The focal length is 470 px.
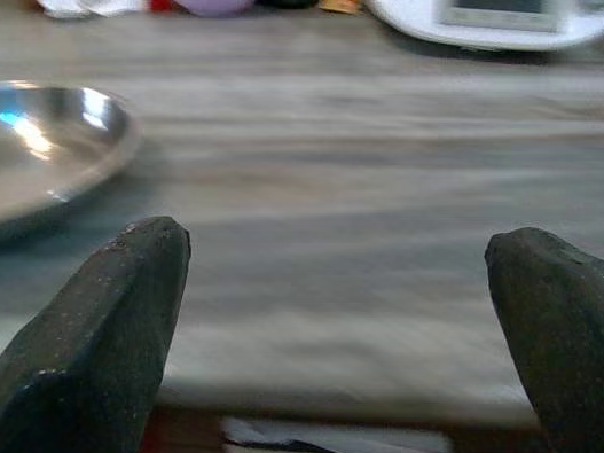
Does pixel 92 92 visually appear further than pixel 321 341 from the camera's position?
Yes

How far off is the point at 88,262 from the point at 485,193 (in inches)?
9.24

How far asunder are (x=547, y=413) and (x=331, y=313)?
11.1cm

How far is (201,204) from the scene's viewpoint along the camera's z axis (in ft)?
0.792

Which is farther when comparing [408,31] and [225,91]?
[408,31]

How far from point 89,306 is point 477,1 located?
502 mm

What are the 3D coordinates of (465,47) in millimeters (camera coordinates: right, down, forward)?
(170, -186, 477)

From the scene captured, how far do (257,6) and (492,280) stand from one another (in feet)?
1.948

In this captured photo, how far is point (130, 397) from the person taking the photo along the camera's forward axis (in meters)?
0.069

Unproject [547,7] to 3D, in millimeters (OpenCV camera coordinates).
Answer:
(240, -214, 451)

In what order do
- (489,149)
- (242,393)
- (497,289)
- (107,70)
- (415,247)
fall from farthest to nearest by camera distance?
(107,70) → (489,149) → (415,247) → (242,393) → (497,289)

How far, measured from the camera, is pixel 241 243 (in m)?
0.218

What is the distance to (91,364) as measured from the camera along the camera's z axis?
0.196ft

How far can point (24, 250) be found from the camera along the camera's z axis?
206 mm

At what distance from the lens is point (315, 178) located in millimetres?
268

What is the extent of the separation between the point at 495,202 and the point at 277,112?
0.540ft

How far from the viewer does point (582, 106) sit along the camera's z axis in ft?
1.225

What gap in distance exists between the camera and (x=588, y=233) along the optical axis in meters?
0.237

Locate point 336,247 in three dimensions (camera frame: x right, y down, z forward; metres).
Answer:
(0.016, 0.009, 0.220)

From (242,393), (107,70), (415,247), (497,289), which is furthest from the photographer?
(107,70)

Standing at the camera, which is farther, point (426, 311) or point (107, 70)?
point (107, 70)

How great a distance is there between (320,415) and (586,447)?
0.362ft

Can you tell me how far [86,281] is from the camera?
0.070m
